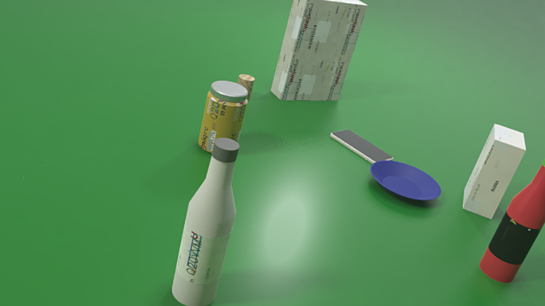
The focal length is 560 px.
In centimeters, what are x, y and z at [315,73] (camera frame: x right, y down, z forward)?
(11.1, -20.5, 145.8)

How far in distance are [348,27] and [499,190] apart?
22.21 inches

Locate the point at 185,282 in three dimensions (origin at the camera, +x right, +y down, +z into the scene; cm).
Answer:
(-11.2, 16.6, 72.5)

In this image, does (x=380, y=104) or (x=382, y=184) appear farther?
(x=380, y=104)

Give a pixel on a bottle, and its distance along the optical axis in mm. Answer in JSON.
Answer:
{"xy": [207, 230], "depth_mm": 683}

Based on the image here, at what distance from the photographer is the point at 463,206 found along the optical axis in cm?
115.8

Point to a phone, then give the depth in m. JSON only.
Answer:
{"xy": [361, 146], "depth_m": 1.293}

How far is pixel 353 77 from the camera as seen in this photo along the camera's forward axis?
1.76 metres

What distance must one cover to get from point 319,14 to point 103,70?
0.54m

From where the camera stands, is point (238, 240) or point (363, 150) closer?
point (238, 240)

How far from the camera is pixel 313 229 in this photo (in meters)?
0.97

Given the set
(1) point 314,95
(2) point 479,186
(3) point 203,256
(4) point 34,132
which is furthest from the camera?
(1) point 314,95

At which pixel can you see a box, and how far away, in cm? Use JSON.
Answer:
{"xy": [494, 170], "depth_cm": 110.9}

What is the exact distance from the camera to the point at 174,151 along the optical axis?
1.09 meters

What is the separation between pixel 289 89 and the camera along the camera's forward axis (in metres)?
1.45

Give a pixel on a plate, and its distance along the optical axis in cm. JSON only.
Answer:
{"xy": [405, 181], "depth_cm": 120.1}

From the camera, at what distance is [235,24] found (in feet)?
6.47

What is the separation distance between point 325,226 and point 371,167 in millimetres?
247

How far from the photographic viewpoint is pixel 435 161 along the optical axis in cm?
134.1

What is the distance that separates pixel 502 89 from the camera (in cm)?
204.6

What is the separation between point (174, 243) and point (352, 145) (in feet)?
1.88
